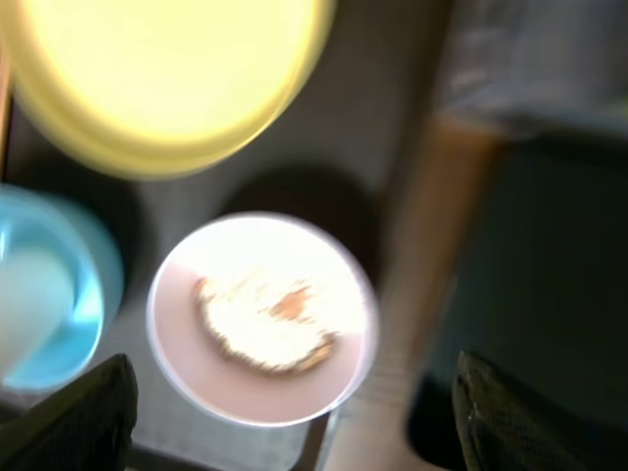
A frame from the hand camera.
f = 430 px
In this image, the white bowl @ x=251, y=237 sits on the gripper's left.
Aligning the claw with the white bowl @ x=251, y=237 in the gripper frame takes 21 mm left and 34 mm down.
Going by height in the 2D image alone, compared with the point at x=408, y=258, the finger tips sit lower.
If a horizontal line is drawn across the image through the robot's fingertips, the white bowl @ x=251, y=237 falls above it.
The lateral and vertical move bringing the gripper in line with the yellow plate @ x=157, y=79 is 75 mm left and 51 mm up.
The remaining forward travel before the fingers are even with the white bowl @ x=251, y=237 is 153 mm.
